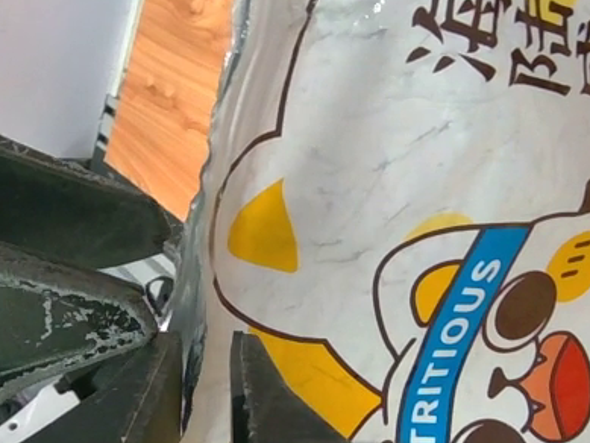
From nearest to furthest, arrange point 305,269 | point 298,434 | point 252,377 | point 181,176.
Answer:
point 298,434 < point 252,377 < point 305,269 < point 181,176

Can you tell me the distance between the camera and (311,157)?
0.17 metres

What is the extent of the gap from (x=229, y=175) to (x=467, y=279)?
7.9cm

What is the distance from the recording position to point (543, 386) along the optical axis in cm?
21.3

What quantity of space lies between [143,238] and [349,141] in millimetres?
58

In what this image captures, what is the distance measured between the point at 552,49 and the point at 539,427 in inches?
4.50

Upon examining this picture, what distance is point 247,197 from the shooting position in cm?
16.3

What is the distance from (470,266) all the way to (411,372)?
0.04 meters

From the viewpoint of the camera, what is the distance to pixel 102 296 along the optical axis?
4.82 inches

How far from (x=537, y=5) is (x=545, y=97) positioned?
24 mm

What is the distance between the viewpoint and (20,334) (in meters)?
0.12

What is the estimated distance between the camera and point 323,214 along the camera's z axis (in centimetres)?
17.3

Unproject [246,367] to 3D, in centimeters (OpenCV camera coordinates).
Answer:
(-0.9, 2.6, 11.2)

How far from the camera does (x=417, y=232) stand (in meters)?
0.18

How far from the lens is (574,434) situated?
0.699 feet

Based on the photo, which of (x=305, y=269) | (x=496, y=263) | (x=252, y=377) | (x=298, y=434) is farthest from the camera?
(x=496, y=263)

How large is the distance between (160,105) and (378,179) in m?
0.42

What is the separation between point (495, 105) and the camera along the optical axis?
0.588ft

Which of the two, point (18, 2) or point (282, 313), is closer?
point (282, 313)

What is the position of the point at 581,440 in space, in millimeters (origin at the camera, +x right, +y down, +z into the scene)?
(91, 70, 214)

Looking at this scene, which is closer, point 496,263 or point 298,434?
point 298,434

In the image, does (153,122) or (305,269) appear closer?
(305,269)

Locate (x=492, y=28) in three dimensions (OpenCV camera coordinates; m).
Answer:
(0.049, -0.048, 0.173)
